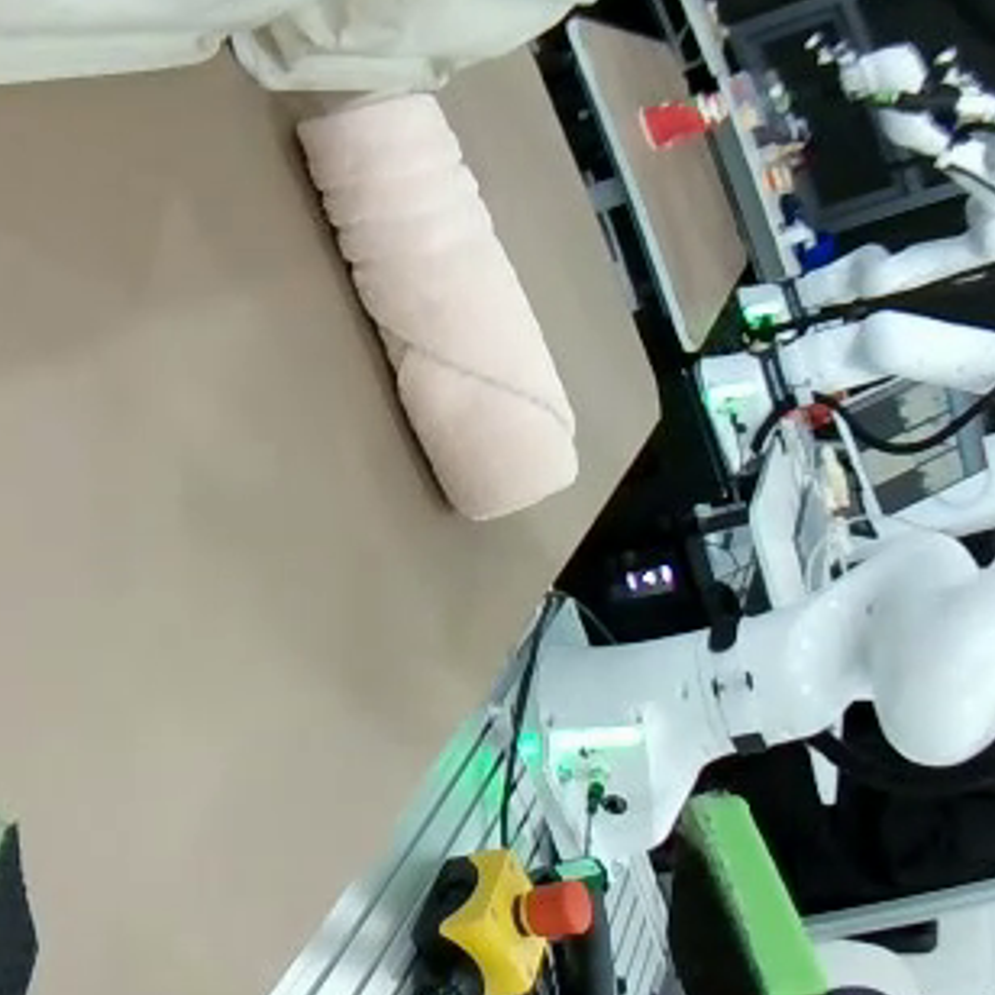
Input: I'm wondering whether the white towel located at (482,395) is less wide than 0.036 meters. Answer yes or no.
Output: no
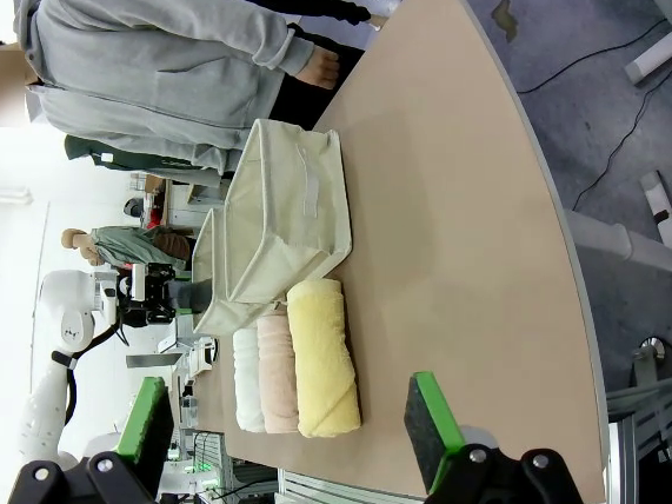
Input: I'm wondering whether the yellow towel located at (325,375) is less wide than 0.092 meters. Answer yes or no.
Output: yes
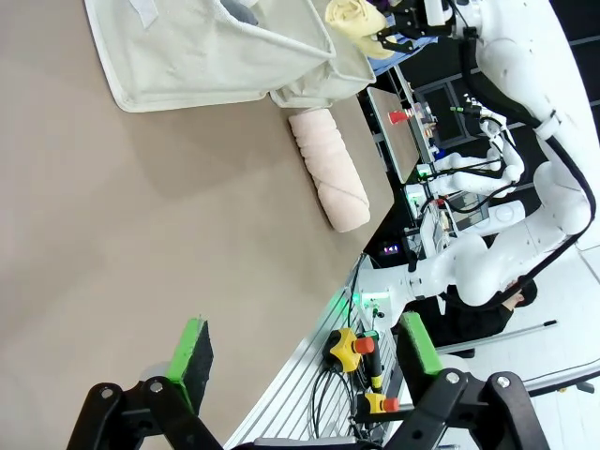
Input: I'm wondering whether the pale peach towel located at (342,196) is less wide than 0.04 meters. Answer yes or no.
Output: no
